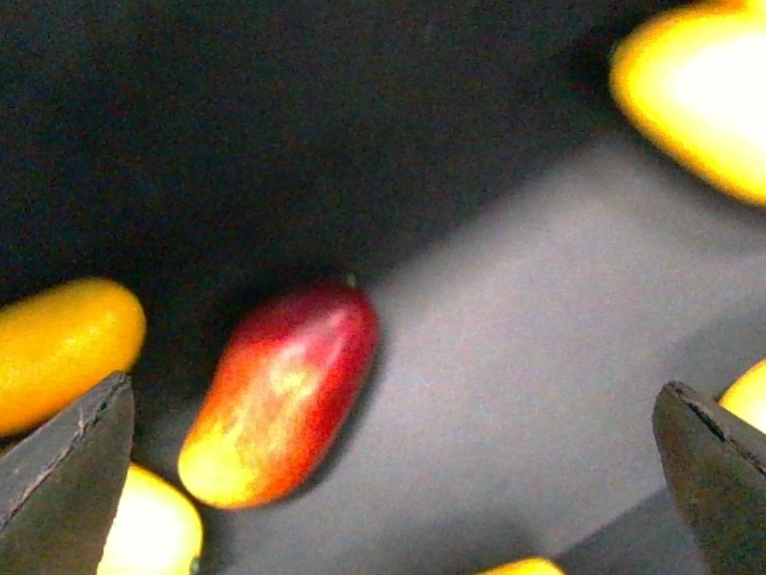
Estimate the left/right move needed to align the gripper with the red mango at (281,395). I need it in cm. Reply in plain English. To line the gripper up with the red mango at (281,395), it needs to move 3.4 centimeters left.
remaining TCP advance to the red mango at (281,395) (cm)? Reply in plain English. The approach-axis offset between the TCP and the red mango at (281,395) is 13.1 centimeters.
